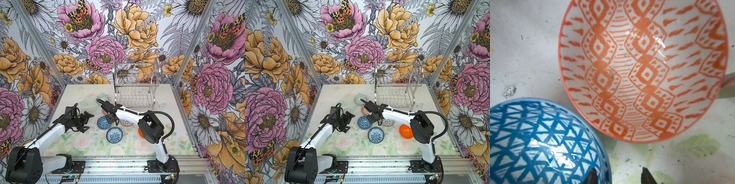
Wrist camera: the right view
Need the left-right offset of the orange-white bowl at pixel (642, 67) wrt the fingertips. right 2.7 cm
Quick check: fingertips to the orange-white bowl at pixel (642, 67), along the approach axis, how far? 6.7 cm
in my own camera frame should I move up or down so I'm pointing straight at the orange-white bowl at pixel (642, 67) up
